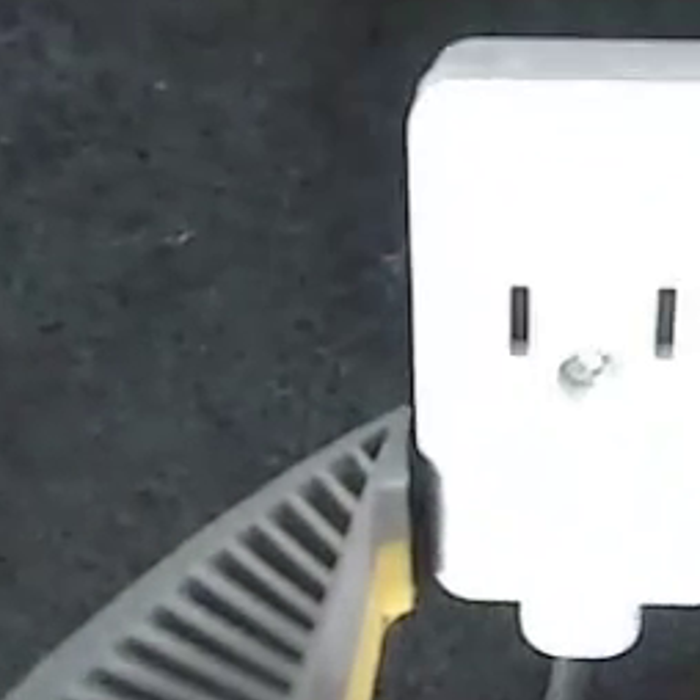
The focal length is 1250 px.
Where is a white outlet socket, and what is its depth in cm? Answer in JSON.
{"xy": [599, 329], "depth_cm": 9.9}
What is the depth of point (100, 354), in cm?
11.6
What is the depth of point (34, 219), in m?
0.111
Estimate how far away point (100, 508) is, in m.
0.124
